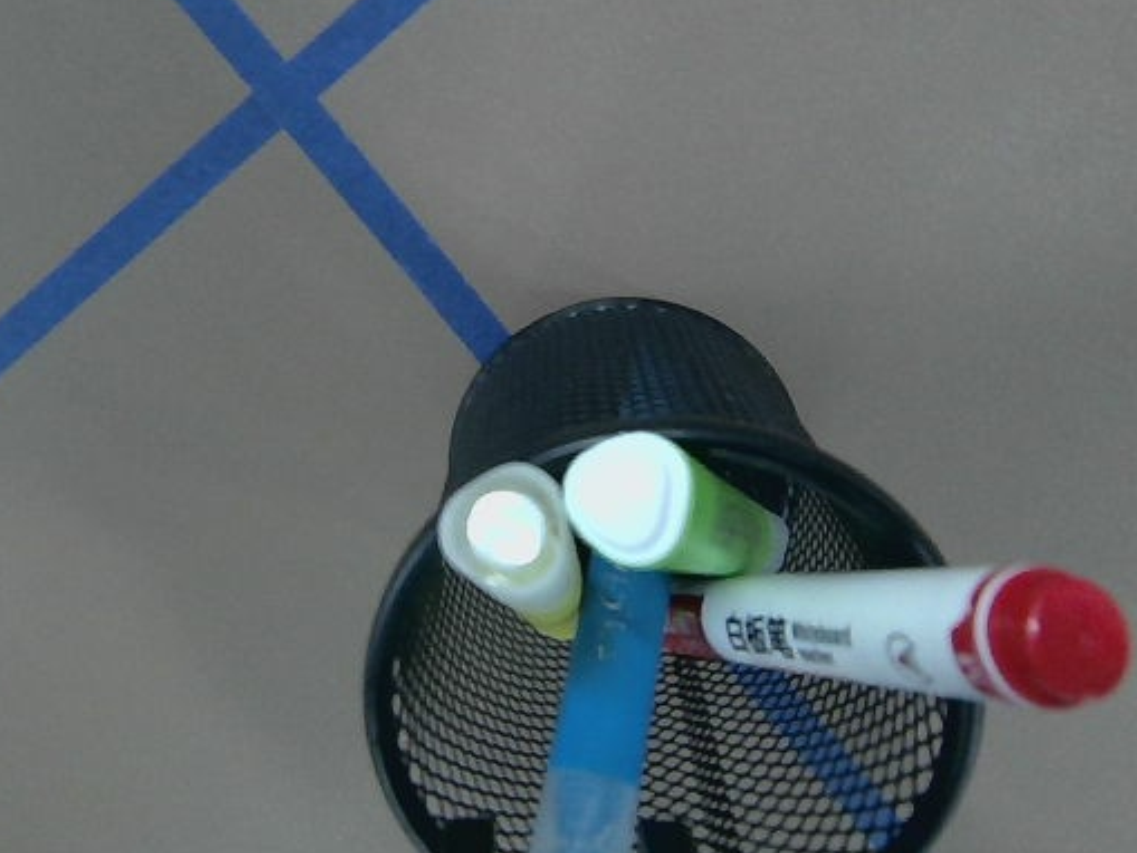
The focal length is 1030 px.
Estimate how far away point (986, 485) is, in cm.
23.6
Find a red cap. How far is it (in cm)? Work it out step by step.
Location: (1059, 635)
Edge pixels: (1058, 570), (1058, 706)
Size in pixels = 706 - 570 = 136 px
True size ≈ 1.4 cm
Distance from the camera = focal length · true size / size in pixels = 1030 · 1.4 / 136 = 10.6 cm
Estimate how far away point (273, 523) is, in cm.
25.2
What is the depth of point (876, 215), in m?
0.224
